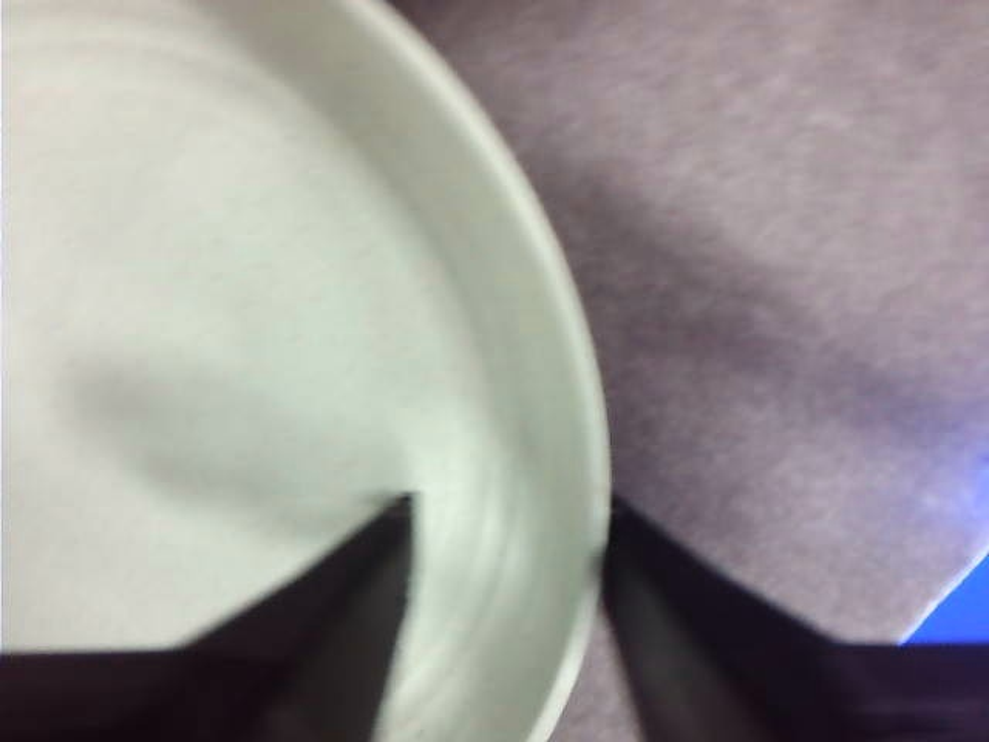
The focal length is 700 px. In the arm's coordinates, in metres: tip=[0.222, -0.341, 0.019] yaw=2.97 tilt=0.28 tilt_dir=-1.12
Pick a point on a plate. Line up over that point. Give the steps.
Plate: pixel (294, 309)
Spot straight below the gripper: (505, 513)
Offset right in the image ≈ -0.038 m
Offset up in the image ≈ 0.039 m
Image right, in the arm's axes = (cos(yaw), sin(yaw)) = (cos(2.97), sin(2.97)) = (-0.985, 0.171)
Image up, in the arm's axes = (-sin(yaw), cos(yaw)) = (-0.171, -0.985)
Move = offset right × image right + offset up × image up = -0.038 × (-0.985, 0.171) + 0.039 × (-0.171, -0.985) = (0.031, -0.045) m
New position = tip + move = (0.222, -0.341) + (0.031, -0.045) = (0.253, -0.386) m
Length of the move = √(0.031² + (-0.045)²) = 0.055 m
Lined up before moving (within 0.02 m)? 0.055 ≥ 0.02, so no
